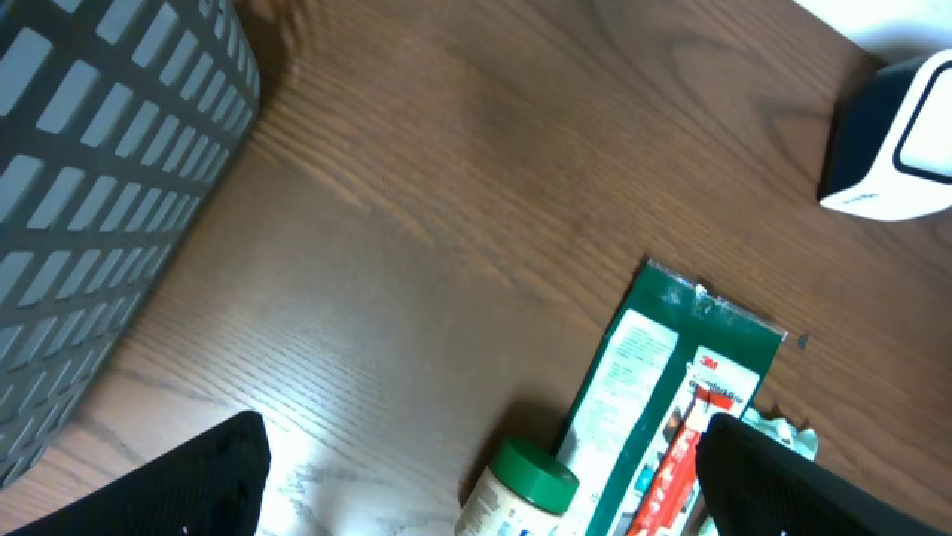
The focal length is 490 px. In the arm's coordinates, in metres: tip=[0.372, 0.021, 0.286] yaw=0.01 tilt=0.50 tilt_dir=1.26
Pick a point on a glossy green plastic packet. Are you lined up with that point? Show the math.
Glossy green plastic packet: pixel (686, 341)
Spot straight below the gripper: (412, 315)
Error right in the image ≈ 0.228 m
Error up in the image ≈ -0.020 m
Image right, in the arm's axes = (cos(yaw), sin(yaw)) = (cos(0.01), sin(0.01)) = (1.000, 0.010)
Image up, in the arm's axes = (-sin(yaw), cos(yaw)) = (-0.010, 1.000)
Move = error right × image right + error up × image up = 0.228 × (1.000, 0.010) + (-0.020) × (-0.010, 1.000) = (0.228, -0.018) m
Target = tip + move = (0.372, 0.021) + (0.228, -0.018) = (0.600, 0.003) m
Length of the move = √(0.228² + (-0.018)²) = 0.229 m
Lined up (within 0.02 m)? 0.229 ≥ 0.02, so no
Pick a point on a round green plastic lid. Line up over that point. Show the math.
Round green plastic lid: pixel (527, 469)
Spot straight below the gripper: (412, 315)
Error right in the image ≈ 0.079 m
Error up in the image ≈ -0.104 m
Image right, in the arm's axes = (cos(yaw), sin(yaw)) = (cos(0.01), sin(0.01)) = (1.000, 0.010)
Image up, in the arm's axes = (-sin(yaw), cos(yaw)) = (-0.010, 1.000)
Move = error right × image right + error up × image up = 0.079 × (1.000, 0.010) + (-0.104) × (-0.010, 1.000) = (0.080, -0.103) m
Target = tip + move = (0.372, 0.021) + (0.080, -0.103) = (0.452, -0.082) m
Length of the move = √(0.080² + (-0.103)²) = 0.130 m
Already lined up (within 0.02 m)? 0.130 ≥ 0.02, so no
